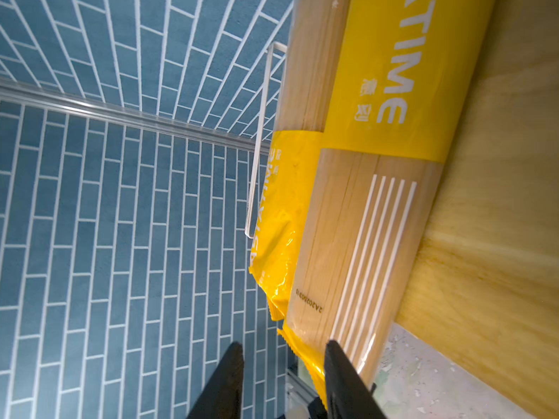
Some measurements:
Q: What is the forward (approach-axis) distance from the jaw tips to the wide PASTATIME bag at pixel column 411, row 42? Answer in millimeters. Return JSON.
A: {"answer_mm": 85}
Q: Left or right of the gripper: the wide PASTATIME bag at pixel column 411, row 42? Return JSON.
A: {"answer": "right"}
